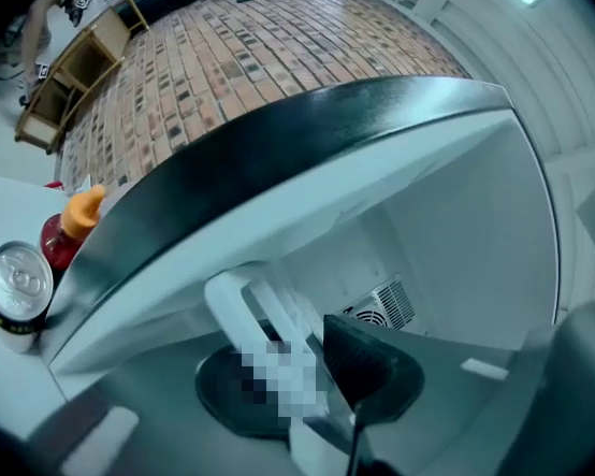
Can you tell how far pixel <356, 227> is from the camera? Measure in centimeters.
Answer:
About 24.5 cm
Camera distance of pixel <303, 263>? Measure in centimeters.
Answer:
About 24.1 cm
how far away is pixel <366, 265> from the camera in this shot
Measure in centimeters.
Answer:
About 24.1 cm
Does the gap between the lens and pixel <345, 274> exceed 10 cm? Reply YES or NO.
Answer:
YES
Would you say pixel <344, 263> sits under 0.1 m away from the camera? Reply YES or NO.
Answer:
NO
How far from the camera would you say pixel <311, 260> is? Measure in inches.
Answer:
About 9.5 in
